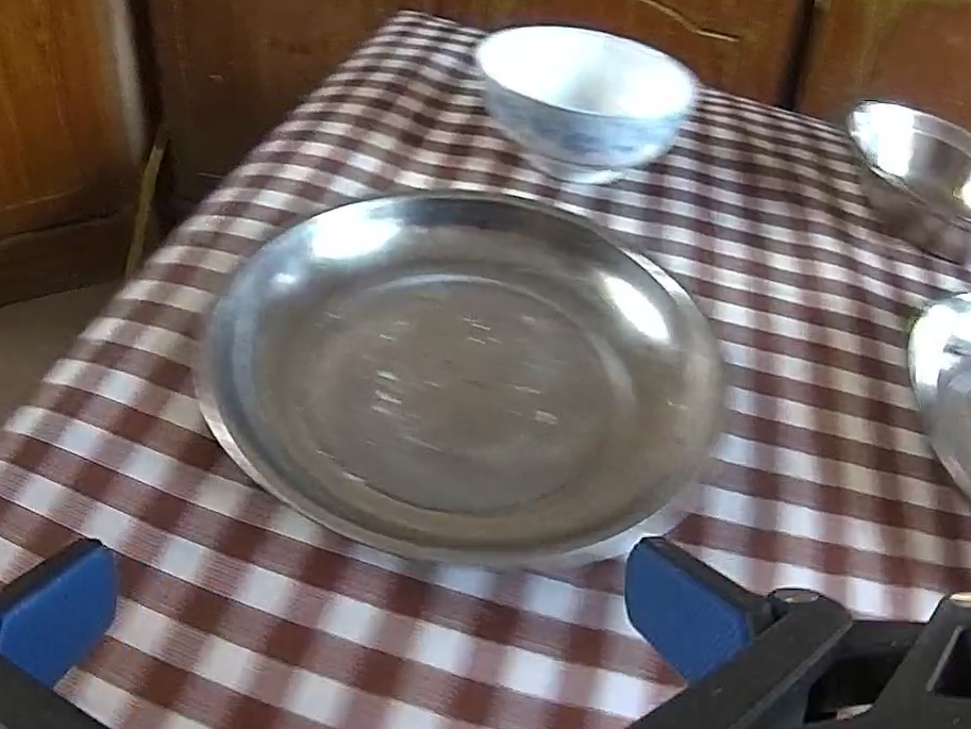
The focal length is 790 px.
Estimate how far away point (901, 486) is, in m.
0.285
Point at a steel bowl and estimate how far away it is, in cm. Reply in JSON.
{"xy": [940, 165], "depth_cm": 44.4}
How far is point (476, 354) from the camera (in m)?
0.344
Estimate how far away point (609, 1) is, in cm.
69.9
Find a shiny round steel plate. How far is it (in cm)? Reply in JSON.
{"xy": [450, 376], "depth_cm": 33.3}
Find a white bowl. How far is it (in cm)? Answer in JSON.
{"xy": [586, 83], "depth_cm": 47.5}
